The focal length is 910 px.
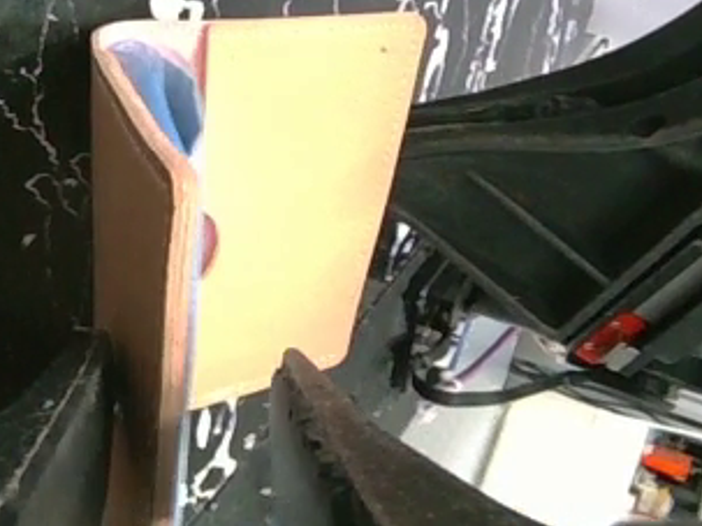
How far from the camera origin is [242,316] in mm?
229

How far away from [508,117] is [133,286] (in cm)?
15.0

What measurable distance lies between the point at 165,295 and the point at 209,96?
7.4 cm

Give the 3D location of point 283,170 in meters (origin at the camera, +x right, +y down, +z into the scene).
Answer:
(-0.016, -0.022, 0.213)

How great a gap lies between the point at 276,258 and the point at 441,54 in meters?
0.19

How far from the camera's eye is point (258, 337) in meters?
0.24

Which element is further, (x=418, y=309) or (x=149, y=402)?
(x=418, y=309)

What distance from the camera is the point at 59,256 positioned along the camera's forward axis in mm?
183

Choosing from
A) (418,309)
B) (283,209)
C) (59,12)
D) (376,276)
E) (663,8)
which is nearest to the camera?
(59,12)

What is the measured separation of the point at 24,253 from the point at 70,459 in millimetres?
91

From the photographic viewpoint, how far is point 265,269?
22.5cm

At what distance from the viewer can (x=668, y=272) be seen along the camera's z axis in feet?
0.81

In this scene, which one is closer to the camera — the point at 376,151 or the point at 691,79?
the point at 376,151

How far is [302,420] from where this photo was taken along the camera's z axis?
0.366ft

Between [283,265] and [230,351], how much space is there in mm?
27

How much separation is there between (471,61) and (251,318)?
9.42 inches

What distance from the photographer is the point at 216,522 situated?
0.32 meters

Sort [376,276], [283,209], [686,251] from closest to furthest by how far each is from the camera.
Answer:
[283,209] < [686,251] < [376,276]

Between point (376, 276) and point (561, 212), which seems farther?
point (376, 276)

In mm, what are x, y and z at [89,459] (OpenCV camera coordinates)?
(-27, 20, 91)

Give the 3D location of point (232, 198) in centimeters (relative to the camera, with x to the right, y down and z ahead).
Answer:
(-2.7, -1.5, 20.5)

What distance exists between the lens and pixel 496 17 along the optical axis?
45.1 cm

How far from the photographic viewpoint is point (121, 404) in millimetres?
109
